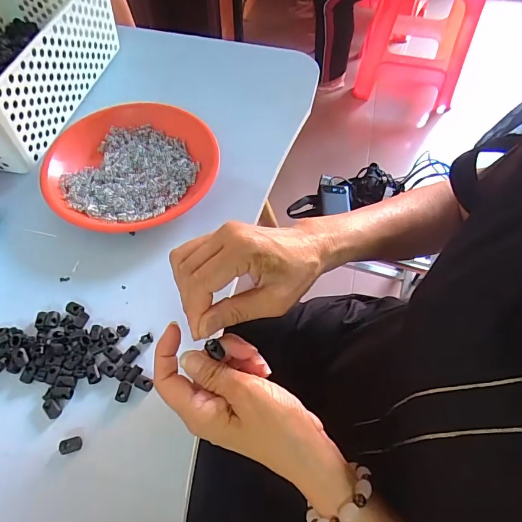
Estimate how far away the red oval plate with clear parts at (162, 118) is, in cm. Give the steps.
Endpoints: (40, 167), (219, 167)
Actual size: about 20.9 cm
Size in pixels = 219 - 40 = 179 px
Focal length: about 390 px
Depth = focal length * actual size / size in pixels = 390 * 20.9 / 179 = 45.5 cm
